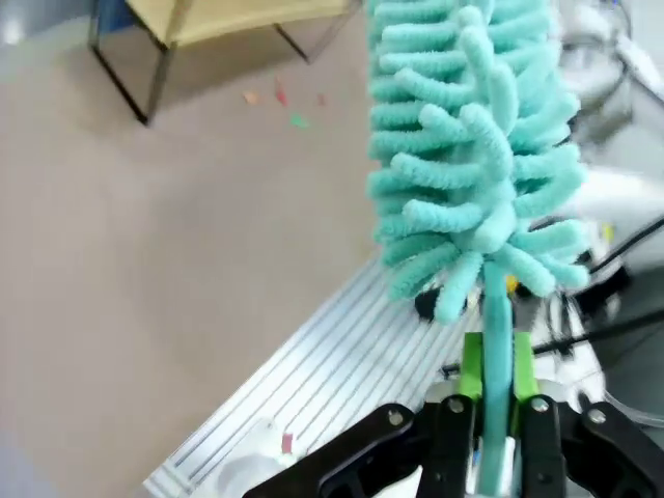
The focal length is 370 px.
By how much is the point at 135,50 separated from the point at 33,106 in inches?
9.10

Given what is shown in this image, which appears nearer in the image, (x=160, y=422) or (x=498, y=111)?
(x=498, y=111)

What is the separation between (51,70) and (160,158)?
24.8 centimetres

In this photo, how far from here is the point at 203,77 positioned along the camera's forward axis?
0.615 metres

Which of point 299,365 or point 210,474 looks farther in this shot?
point 299,365

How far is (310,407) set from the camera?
0.590 metres

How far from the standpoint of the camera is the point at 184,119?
1.824ft

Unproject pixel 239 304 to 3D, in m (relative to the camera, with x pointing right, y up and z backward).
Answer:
(-0.143, -0.052, -0.517)

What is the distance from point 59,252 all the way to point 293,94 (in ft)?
2.022

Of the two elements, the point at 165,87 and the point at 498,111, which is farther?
the point at 165,87

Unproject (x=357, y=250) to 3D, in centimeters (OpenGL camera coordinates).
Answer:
(3.5, 3.4, -72.9)

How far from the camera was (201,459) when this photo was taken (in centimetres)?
43.5

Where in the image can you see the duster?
(467, 157)

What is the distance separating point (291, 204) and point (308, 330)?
0.730ft

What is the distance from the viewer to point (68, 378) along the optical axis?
325 mm

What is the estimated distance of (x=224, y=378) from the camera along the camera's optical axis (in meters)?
0.461

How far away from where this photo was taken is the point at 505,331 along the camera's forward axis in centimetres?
11.4

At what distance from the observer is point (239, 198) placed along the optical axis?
583 mm
